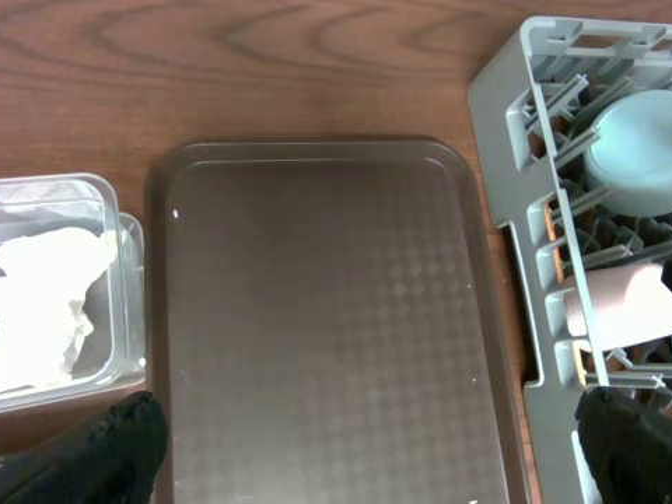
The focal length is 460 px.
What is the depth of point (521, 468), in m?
0.400
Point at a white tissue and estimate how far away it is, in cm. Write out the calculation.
Position in the image: (52, 263)
Endpoints: (11, 388), (59, 230)
Apparent size = √((59 - 11)² + (388 - 230)²) = 165 px
Real size ≈ 11.4 cm
Distance from the camera = focal length · real size / apparent size = 460 · 11.4 / 165 = 31.8 cm
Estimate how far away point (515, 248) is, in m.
0.416
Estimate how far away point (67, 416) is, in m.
0.334
